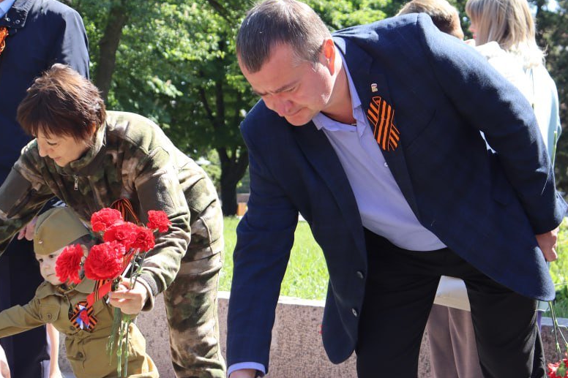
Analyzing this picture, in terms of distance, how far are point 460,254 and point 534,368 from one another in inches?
20.6

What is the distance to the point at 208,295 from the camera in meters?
4.14

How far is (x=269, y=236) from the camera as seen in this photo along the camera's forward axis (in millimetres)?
3140

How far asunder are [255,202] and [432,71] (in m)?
0.66

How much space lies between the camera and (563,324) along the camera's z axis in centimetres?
522

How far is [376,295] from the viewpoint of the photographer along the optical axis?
3.35 meters

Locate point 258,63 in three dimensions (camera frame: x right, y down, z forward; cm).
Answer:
(-7, -33, 271)

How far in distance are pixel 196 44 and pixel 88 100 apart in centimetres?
2016

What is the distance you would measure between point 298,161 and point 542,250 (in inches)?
33.8

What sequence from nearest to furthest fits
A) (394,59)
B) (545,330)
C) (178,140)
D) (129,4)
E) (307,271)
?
(394,59)
(545,330)
(307,271)
(129,4)
(178,140)

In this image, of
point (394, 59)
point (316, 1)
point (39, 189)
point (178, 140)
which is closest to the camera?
point (394, 59)

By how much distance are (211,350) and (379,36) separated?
1.59 metres

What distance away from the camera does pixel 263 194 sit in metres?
3.21

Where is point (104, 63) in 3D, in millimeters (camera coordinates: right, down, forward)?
(-3517, -2451, 20388)

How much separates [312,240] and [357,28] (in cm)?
1037

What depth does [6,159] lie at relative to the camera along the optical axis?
462cm

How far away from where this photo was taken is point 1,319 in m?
4.11

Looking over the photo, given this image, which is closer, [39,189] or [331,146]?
[331,146]

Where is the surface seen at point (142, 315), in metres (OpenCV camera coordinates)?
(-0.93, 0.83, 6.79)

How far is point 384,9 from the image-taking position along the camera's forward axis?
32.4m

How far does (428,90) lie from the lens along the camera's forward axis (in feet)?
10.1

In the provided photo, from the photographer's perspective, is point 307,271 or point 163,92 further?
point 163,92

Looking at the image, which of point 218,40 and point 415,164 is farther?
point 218,40
